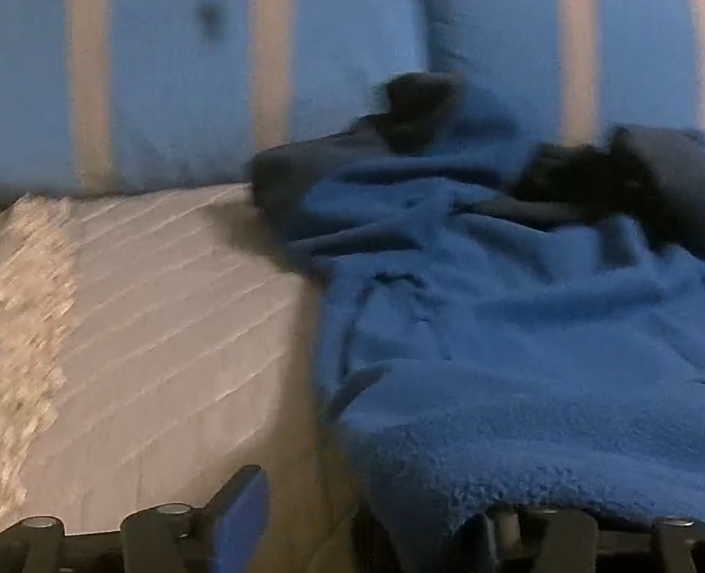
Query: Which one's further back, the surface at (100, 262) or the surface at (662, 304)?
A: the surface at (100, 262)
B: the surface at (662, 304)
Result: A
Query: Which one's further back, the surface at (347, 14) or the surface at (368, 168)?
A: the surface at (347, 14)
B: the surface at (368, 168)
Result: A
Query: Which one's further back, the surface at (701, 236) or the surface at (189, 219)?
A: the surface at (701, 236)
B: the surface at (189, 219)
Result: B
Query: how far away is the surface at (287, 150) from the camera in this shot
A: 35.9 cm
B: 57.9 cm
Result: B
